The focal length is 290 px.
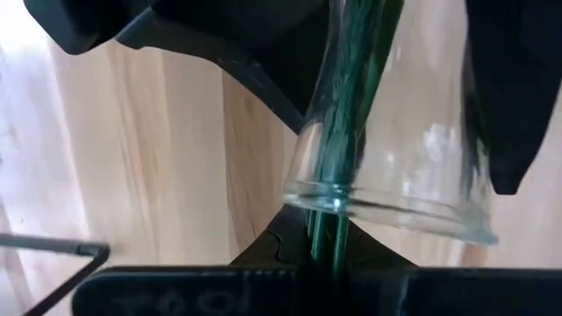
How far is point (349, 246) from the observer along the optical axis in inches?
2.66

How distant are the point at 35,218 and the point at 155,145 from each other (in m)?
0.163

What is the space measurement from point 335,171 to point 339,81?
0.021 m

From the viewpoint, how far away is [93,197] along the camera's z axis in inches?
9.94

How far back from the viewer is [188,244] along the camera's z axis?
0.243 metres

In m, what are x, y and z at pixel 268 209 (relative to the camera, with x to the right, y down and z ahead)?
(-0.011, 0.038, 0.219)

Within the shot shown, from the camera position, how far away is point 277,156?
0.681 ft

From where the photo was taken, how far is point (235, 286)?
0.035 m

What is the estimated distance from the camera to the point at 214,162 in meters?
0.219

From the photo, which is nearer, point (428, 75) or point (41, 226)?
point (428, 75)

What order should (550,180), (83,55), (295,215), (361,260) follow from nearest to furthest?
(361,260) < (295,215) < (550,180) < (83,55)

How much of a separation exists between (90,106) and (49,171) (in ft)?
0.266

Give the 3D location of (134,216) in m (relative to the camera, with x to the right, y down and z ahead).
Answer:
(-0.130, 0.049, 0.248)

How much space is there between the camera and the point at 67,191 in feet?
0.844

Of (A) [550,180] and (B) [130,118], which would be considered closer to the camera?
(A) [550,180]

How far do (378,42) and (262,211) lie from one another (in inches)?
6.93

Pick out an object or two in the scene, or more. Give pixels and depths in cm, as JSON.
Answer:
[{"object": "green stems", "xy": [332, 239], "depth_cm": 6.7}]

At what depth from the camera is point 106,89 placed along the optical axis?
223 mm
